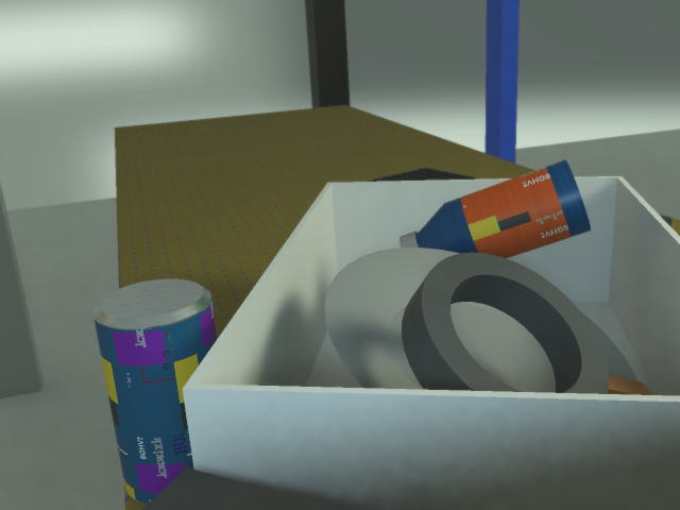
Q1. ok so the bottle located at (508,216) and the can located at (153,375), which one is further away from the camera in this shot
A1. The bottle

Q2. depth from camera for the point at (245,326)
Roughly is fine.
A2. 0.39 metres

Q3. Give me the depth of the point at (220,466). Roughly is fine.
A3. 0.32 metres

